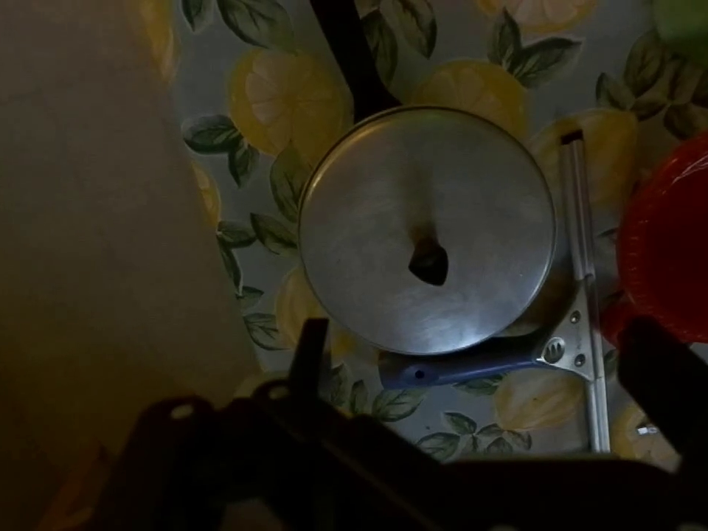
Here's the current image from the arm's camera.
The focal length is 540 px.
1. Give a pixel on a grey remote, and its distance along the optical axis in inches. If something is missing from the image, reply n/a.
n/a
2. Give the depth of the spot at (421, 432) relative to the camera. Roughly is fine. Reply in plain English.
18 inches.
3. Give a pixel on the squeegee, and its distance along the optical axis in inches. If something is missing from the image, reply n/a.
(579, 344), 16 inches
4. How far does the spot at (400, 21) lie from the point of view of this shot? Roughly is fine. Reply in plain English.
The spot at (400, 21) sits about 13 inches away.
